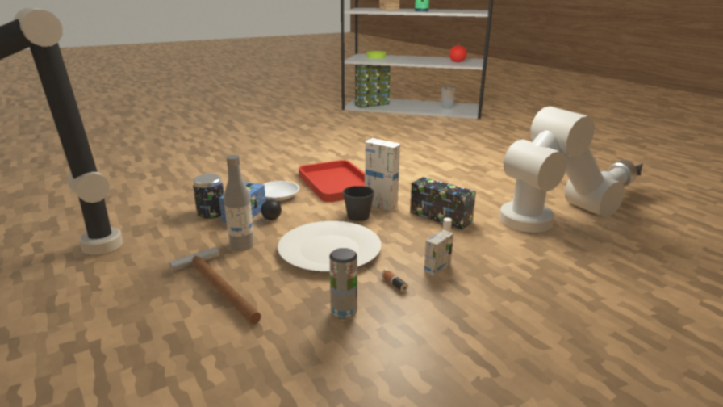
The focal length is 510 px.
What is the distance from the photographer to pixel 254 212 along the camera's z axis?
4.609ft

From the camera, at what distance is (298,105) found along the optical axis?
2.625 meters

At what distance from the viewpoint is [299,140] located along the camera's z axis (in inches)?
81.10

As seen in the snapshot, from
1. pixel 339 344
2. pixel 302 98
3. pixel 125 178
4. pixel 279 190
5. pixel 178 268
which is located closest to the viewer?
pixel 339 344

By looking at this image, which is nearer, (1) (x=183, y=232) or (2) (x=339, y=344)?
(2) (x=339, y=344)

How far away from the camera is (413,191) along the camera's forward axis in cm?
140.4

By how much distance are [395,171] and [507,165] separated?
30.1 cm

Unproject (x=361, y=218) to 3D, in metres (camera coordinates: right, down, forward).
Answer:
(0.001, 0.041, 1.382)

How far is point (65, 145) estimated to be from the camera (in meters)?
1.110

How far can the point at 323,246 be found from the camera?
4.093ft

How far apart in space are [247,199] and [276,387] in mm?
500

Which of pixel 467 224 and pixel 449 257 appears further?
pixel 467 224

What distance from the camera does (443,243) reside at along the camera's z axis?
3.681 ft

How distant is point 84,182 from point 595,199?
1.292 m

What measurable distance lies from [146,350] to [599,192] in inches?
46.34

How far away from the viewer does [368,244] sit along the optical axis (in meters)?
1.246

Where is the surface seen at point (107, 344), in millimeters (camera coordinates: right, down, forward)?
(-461, 256, 919)
